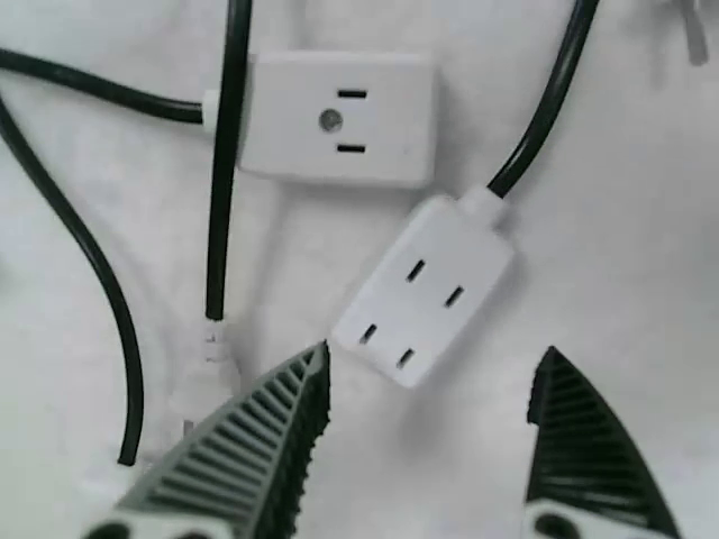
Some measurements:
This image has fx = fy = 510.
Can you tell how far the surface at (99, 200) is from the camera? Close to 15.5 centimetres.
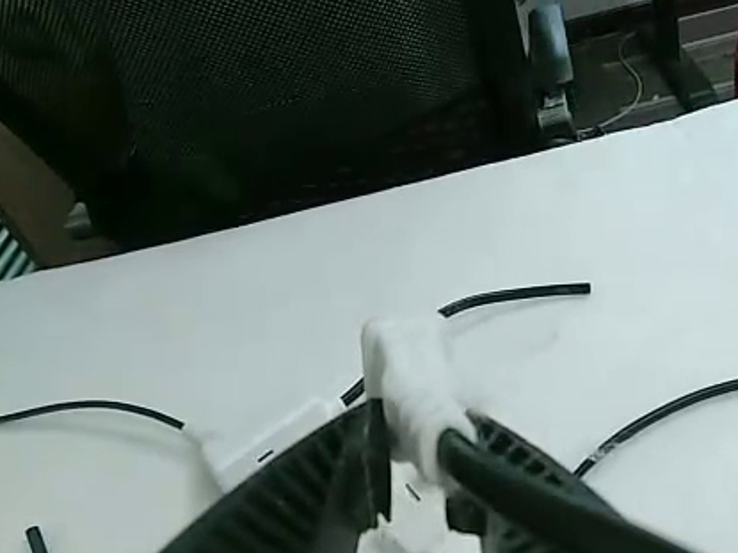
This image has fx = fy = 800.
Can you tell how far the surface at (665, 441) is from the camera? Close to 27.6 centimetres.
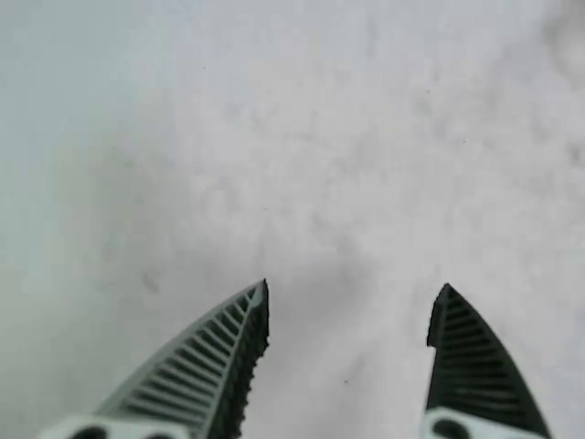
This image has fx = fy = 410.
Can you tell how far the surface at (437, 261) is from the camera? Close to 15.7 centimetres.
